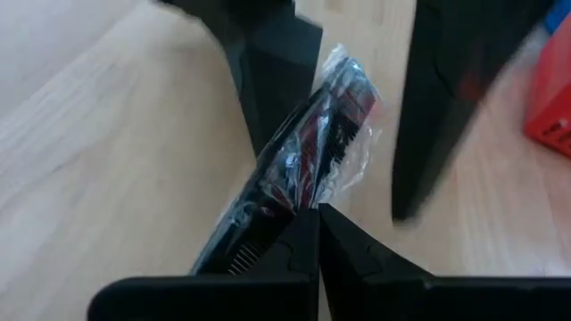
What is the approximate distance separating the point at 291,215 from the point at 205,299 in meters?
0.06

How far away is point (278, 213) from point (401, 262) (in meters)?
0.04

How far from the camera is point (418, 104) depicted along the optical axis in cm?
7.6

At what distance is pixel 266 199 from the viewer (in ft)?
0.32

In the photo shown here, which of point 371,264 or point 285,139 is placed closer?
point 371,264

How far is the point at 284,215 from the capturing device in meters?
0.10

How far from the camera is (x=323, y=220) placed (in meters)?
0.09

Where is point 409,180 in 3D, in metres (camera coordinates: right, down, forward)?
(0.032, 0.004, 0.077)

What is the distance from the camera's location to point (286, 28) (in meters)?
0.11

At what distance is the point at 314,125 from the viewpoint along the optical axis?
0.353ft

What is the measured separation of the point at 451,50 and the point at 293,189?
0.200 ft

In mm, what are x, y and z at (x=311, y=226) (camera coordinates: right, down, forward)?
(7, 18, 84)

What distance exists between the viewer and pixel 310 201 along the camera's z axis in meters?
0.10

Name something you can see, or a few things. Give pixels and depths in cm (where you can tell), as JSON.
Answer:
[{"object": "table", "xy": [98, 160]}, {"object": "black cellophane-wrapped packet", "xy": [307, 152], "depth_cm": 10.4}]

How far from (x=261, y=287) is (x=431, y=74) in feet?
0.22

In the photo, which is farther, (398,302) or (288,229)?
(288,229)

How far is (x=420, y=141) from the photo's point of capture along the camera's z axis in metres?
0.07

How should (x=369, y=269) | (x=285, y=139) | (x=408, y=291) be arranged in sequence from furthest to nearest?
(x=285, y=139), (x=369, y=269), (x=408, y=291)
